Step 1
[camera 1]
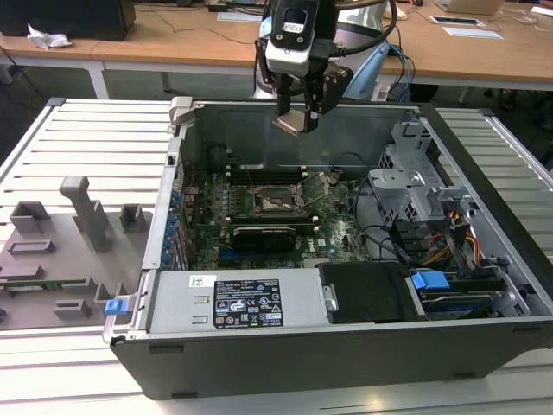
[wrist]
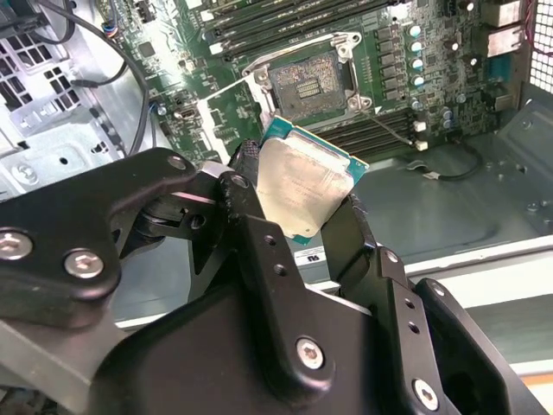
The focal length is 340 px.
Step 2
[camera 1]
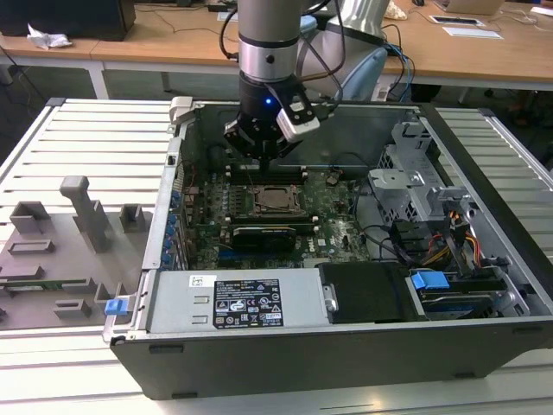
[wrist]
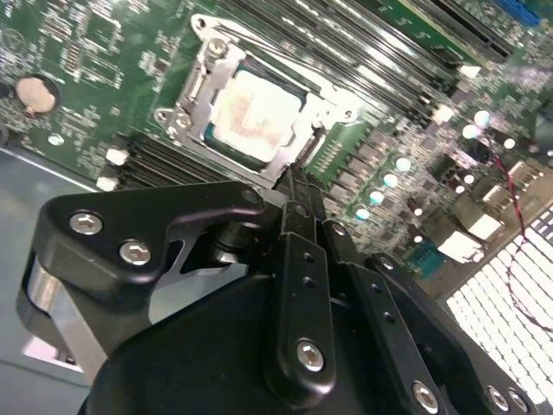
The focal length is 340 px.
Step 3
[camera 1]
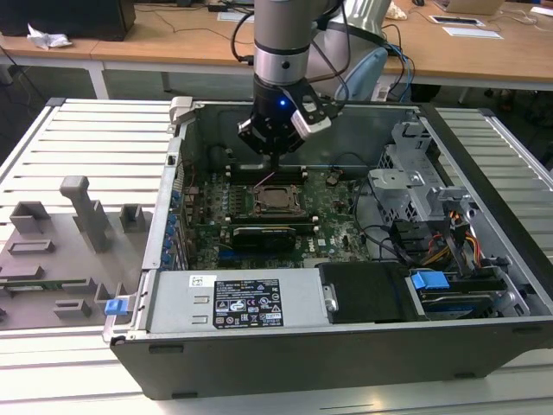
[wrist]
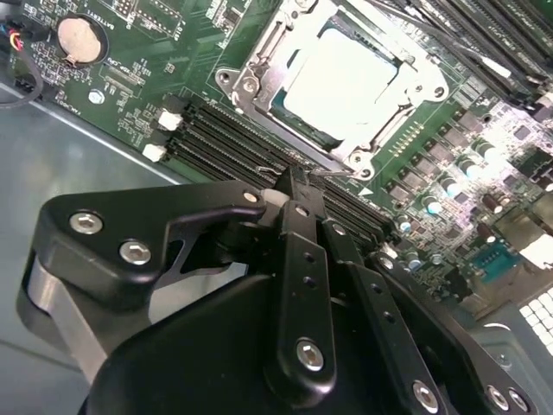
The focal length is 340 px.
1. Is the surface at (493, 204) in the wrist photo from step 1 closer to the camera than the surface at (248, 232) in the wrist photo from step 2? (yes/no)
No
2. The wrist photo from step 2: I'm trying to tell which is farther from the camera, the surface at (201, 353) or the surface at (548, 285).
The surface at (548, 285)
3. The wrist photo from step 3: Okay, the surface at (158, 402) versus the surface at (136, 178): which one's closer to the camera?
The surface at (158, 402)
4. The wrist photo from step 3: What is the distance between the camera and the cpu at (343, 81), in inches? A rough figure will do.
6 in
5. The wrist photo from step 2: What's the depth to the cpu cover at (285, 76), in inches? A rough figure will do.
7 in
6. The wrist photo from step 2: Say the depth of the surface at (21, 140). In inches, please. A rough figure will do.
8 in
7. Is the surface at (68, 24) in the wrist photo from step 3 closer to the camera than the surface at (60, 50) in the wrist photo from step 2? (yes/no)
Yes
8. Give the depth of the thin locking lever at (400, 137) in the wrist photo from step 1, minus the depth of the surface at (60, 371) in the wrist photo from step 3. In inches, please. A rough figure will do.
3 in
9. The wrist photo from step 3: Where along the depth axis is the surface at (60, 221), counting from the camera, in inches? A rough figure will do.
3 in
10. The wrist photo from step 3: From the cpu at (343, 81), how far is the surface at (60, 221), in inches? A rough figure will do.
5 in
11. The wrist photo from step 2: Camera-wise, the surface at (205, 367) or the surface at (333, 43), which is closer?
The surface at (205, 367)
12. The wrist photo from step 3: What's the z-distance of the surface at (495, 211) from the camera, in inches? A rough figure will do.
8 in
